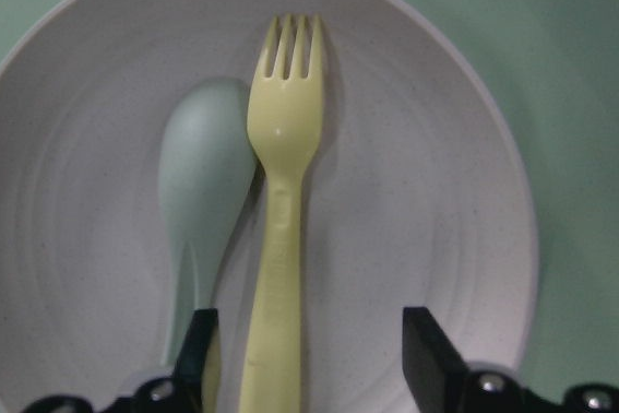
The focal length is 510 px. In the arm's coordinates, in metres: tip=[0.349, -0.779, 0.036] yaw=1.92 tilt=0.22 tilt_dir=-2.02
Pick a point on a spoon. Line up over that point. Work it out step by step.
Spoon: at (205, 184)
Spot straight below the gripper: (315, 316)
Gap right in the image ≈ -0.036 m
Gap up in the image ≈ 0.048 m
Image right, in the arm's axes = (cos(yaw), sin(yaw)) = (cos(1.92), sin(1.92)) = (-0.342, 0.940)
Image up, in the arm's axes = (-sin(yaw), cos(yaw)) = (-0.940, -0.342)
Move = gap right × image right + gap up × image up = -0.036 × (-0.342, 0.940) + 0.048 × (-0.940, -0.342) = (-0.033, -0.050) m
Goal = tip + move = (0.349, -0.779) + (-0.033, -0.050) = (0.316, -0.829) m
Distance to move = √((-0.033)² + (-0.050)²) = 0.060 m
Lined up to begin with (within 0.02 m)? 0.060 ≥ 0.02, so no
